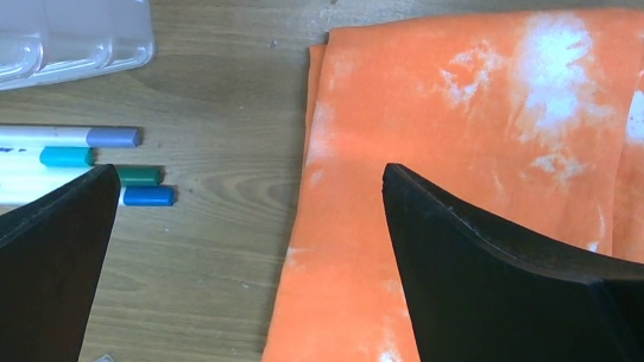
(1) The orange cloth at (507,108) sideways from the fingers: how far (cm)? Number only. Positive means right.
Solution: +13.7
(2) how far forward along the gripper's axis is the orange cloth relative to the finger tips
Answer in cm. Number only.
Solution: 8.2
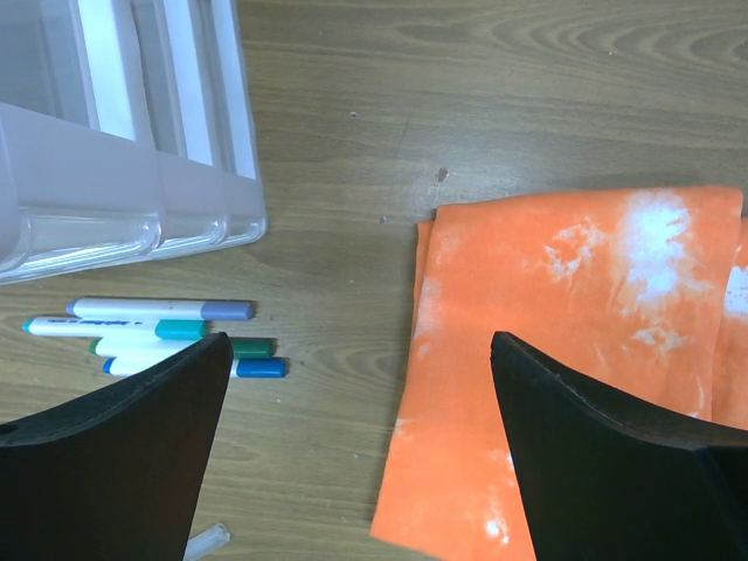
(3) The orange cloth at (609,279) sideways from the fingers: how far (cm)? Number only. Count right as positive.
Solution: +13.6
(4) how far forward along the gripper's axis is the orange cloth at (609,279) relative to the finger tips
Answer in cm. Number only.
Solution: 8.3
